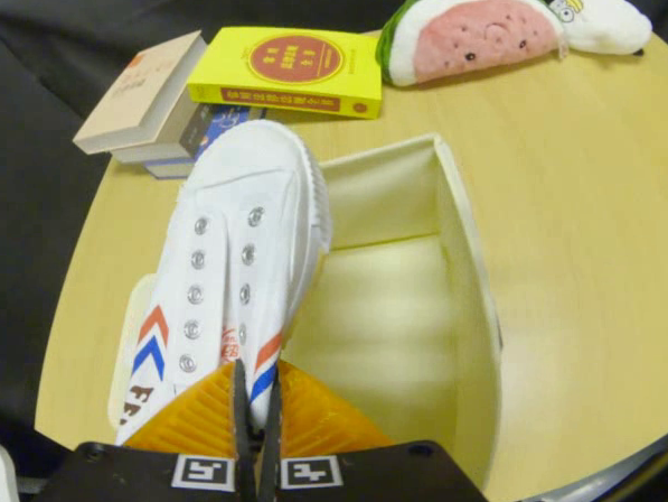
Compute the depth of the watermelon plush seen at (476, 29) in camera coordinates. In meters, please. 0.349 m.
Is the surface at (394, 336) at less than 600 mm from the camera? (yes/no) Yes.
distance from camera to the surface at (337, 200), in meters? 0.268 m.
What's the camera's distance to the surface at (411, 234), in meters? 0.336 m.
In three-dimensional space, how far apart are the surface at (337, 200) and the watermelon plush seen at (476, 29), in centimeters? 33.7 cm.
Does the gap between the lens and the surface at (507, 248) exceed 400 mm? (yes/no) No.
